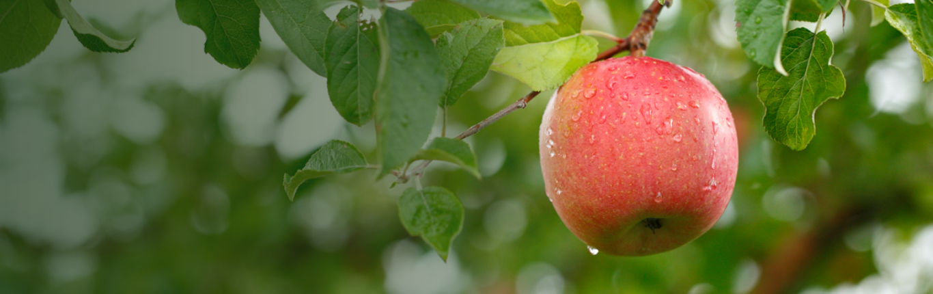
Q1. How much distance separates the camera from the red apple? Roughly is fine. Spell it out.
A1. Twenty-six centimetres

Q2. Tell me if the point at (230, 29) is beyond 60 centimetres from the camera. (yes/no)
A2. No

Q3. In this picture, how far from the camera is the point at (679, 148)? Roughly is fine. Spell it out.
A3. Twenty-six centimetres

